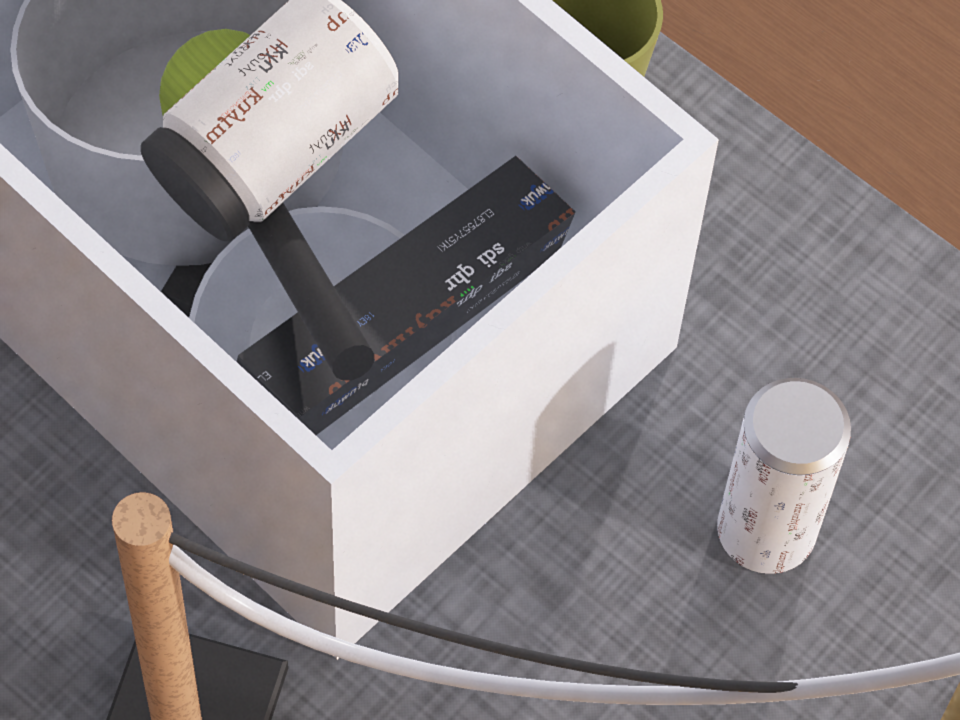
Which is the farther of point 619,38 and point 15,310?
point 619,38

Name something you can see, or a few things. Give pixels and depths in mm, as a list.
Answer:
- box (418, 291): 1479 mm
- jar (271, 115): 1418 mm

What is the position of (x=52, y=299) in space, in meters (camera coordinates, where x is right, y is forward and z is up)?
(-0.214, 1.467, 0.030)

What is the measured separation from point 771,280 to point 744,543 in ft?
0.584

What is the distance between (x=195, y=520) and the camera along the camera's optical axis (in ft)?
5.071

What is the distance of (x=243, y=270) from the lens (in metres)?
1.549

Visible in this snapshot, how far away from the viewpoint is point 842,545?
155.8 centimetres

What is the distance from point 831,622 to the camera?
1.538 m

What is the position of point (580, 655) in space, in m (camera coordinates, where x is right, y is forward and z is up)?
(0.052, 1.525, -0.154)

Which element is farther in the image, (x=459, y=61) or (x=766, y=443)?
(x=459, y=61)

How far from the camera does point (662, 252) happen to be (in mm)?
1468

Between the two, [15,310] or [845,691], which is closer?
[845,691]

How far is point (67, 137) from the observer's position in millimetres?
1508

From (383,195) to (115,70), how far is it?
0.549ft

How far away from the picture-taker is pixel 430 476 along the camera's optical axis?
1.428 meters

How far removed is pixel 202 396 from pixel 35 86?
28.3 cm

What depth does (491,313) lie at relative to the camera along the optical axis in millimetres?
1365

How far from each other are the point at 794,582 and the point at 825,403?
5.51 inches
